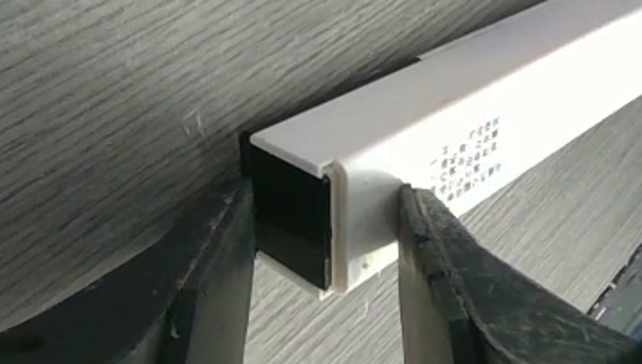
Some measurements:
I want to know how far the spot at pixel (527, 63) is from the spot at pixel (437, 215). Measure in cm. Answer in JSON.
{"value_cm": 6.4}
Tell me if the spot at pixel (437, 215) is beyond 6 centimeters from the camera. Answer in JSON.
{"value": true}
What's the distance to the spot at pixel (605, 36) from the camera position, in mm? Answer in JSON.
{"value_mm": 190}
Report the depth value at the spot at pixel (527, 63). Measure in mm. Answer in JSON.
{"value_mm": 170}
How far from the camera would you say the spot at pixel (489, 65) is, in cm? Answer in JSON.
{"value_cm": 17.0}
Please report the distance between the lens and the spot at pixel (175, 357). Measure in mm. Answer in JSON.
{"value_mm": 77}
